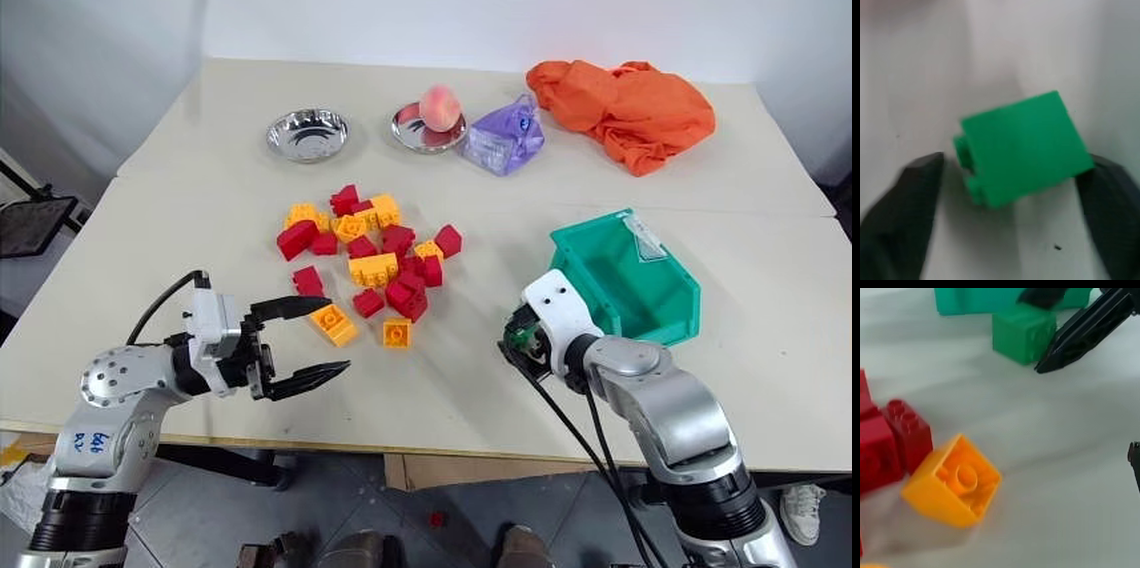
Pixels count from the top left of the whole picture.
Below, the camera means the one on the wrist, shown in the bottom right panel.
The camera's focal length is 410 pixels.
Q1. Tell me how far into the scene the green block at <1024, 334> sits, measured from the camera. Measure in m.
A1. Close to 0.308 meters.

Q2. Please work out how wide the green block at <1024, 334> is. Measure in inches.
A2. I'd say 2.1 inches.

